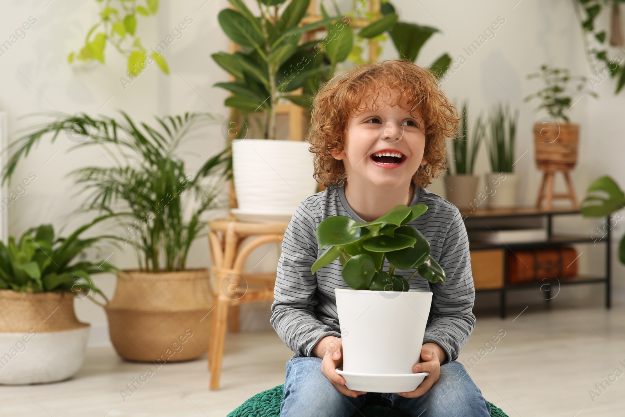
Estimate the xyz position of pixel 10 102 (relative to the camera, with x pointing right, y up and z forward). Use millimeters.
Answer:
(-1085, 381, 2346)

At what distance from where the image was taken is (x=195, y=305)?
2.22m

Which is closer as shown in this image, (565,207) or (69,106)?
(69,106)

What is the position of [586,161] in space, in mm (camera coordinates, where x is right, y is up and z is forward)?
(1671, 288, 3971)

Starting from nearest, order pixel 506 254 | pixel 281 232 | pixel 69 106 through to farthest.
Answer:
pixel 281 232, pixel 69 106, pixel 506 254

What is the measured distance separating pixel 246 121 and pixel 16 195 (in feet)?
2.90

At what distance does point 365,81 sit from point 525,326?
7.61ft

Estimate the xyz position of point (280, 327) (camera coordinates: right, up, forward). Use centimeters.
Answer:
(-5, -18, 98)

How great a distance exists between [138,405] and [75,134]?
1115 mm

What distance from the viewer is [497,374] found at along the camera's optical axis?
2158mm

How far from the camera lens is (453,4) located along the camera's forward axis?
11.1ft

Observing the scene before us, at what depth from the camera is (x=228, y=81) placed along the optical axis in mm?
2793

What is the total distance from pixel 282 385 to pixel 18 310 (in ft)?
3.67

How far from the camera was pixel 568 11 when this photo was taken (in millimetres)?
3814

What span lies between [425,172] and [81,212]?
64.4 inches

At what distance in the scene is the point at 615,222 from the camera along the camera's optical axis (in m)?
3.77

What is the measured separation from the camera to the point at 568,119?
346cm

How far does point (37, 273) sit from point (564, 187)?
10.0ft

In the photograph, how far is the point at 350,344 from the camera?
80 cm

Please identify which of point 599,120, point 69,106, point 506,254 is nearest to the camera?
point 69,106

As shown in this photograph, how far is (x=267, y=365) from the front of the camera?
2.23 metres

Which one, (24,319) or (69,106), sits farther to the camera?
(69,106)

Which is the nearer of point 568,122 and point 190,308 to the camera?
point 190,308
